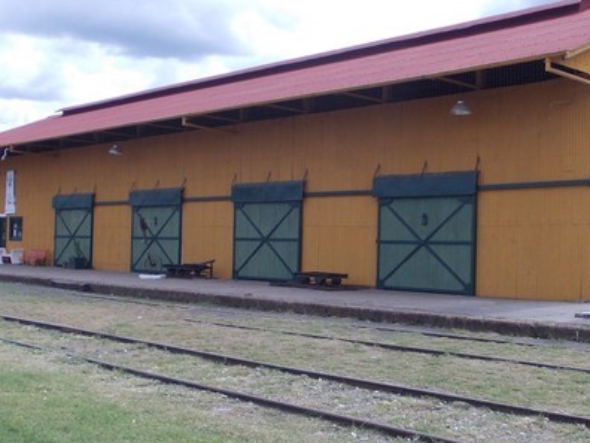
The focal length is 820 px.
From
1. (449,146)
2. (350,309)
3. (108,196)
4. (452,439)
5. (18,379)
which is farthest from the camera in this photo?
(108,196)

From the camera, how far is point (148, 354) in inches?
436

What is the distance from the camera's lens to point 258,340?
12.4 m

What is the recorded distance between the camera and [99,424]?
6.73 meters

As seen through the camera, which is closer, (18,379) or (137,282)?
(18,379)

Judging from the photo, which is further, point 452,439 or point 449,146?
point 449,146

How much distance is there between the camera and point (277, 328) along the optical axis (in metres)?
13.9

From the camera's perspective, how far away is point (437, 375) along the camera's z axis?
31.0 ft

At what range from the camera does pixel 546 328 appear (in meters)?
12.4

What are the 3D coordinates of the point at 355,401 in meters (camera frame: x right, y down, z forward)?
(0.60, 1.78, 8.08)

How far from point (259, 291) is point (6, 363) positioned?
32.2ft

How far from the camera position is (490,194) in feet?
57.8

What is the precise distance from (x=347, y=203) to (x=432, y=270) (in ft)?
10.3

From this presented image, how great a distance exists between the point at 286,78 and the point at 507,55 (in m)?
11.3

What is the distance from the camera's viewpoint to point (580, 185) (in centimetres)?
1607

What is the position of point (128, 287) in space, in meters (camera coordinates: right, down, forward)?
(-4.25, 1.68, 21.23)

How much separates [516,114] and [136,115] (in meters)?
14.9

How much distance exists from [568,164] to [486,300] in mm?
3198

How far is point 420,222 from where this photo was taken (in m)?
18.9

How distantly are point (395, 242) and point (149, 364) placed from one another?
10.2 metres

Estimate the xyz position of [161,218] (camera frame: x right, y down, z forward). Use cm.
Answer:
(-431, -10, 2684)

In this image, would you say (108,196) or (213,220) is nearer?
(213,220)

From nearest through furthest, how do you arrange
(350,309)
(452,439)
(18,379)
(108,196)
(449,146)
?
(452,439)
(18,379)
(350,309)
(449,146)
(108,196)
